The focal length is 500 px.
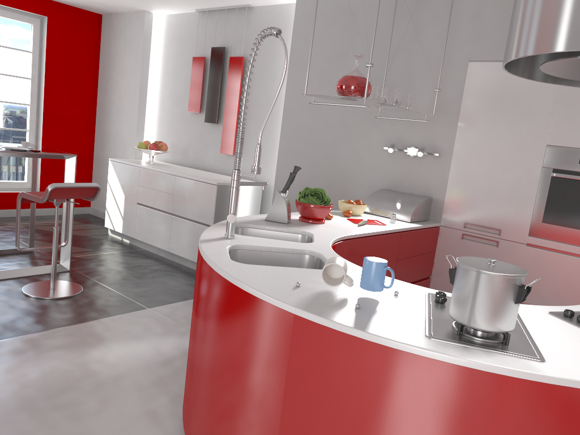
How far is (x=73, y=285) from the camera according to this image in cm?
393

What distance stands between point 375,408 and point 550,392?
43 centimetres

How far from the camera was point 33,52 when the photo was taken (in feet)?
19.7

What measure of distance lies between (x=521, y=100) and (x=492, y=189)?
0.61m

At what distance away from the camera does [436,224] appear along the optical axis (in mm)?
3619

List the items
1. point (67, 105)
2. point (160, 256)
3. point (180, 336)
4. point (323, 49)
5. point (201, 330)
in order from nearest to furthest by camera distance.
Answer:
1. point (201, 330)
2. point (180, 336)
3. point (323, 49)
4. point (160, 256)
5. point (67, 105)

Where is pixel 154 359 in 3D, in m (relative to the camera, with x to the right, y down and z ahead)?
(-0.78, 0.83, 2.91)

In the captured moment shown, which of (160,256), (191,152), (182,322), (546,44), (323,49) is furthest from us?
(191,152)

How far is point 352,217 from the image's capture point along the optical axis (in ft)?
11.1

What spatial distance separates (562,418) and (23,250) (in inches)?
144

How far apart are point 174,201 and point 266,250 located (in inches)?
114

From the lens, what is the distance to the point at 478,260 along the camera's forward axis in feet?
4.70

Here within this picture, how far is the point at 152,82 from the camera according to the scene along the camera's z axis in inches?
243

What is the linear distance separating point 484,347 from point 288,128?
347 centimetres

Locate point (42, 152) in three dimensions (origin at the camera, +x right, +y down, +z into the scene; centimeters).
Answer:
(-196, -51, 397)

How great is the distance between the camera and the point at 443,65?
11.8ft

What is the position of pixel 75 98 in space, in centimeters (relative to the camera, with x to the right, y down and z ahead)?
(-273, -151, 639)

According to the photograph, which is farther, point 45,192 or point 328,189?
point 328,189

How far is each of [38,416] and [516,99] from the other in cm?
327

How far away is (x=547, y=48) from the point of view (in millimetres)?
1258

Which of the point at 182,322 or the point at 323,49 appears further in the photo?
the point at 323,49

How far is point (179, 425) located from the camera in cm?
232

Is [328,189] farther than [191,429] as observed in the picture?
Yes
